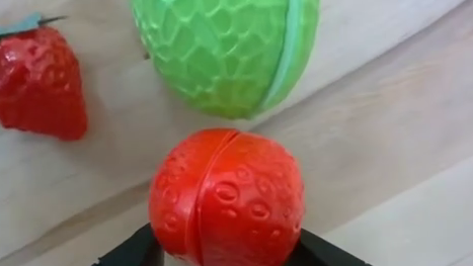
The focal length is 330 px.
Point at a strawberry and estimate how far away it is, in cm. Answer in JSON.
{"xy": [25, 84], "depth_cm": 8.5}
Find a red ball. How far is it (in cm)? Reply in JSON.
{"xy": [225, 205], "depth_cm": 7.6}
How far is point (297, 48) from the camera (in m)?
0.08
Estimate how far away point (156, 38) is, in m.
0.08
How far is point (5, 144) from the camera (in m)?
0.11
